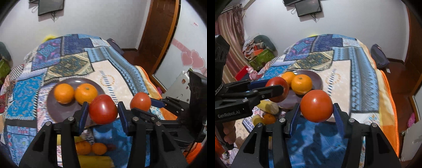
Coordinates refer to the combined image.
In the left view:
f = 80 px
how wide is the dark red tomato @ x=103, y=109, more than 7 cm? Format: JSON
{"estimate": false}
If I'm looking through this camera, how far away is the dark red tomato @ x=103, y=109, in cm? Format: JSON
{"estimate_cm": 10.4}
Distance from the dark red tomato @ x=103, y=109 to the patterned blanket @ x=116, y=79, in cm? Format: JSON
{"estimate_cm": 21.3}
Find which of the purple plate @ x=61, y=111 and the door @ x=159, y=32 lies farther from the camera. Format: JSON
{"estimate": "door"}
